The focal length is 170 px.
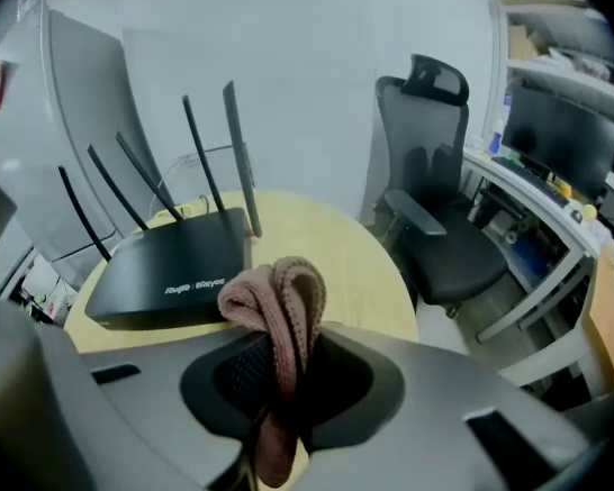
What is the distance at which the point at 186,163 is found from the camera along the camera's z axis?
1.748 ft

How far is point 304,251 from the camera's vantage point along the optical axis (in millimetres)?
247

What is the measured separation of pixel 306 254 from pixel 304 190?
53.8 centimetres

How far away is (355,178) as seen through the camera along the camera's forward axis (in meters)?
0.706

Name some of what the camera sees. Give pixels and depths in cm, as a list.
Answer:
- cloth (278, 309): 8.6 cm

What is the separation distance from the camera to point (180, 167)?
1.774ft

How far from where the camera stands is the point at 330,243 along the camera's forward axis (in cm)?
25.6

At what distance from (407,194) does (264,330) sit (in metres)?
0.583

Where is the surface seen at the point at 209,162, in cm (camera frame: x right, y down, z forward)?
(-37.2, -31.9, 54.5)

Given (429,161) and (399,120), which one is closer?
(399,120)

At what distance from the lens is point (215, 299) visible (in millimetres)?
144

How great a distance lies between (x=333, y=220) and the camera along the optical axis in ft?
0.971

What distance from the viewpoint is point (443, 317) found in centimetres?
82.3

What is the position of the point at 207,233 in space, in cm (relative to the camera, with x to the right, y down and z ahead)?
(-14.1, -1.7, 21.6)

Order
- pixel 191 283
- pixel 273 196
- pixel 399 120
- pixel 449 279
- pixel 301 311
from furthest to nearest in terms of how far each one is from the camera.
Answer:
pixel 399 120
pixel 449 279
pixel 273 196
pixel 191 283
pixel 301 311

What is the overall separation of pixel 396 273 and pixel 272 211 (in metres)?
0.246

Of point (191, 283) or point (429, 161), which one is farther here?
point (429, 161)

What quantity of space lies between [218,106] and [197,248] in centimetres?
56.1
